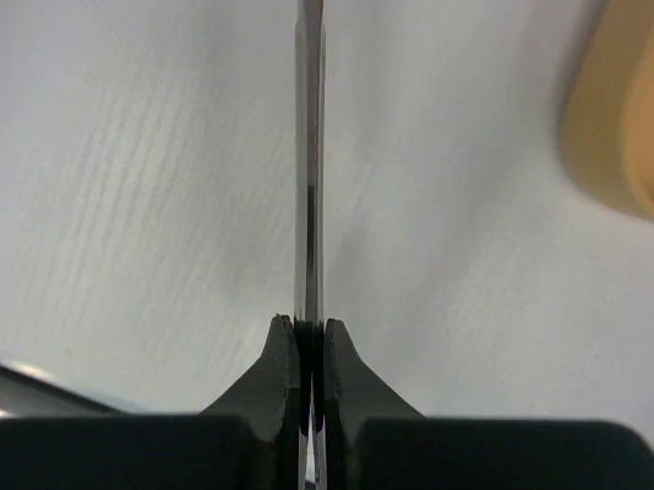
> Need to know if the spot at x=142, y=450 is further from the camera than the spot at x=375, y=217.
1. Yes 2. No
2
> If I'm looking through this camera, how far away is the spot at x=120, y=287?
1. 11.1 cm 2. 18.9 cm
2
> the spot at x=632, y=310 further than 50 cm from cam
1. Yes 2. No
2
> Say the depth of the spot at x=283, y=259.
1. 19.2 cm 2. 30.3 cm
1
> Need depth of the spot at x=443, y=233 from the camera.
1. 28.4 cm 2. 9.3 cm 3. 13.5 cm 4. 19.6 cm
4
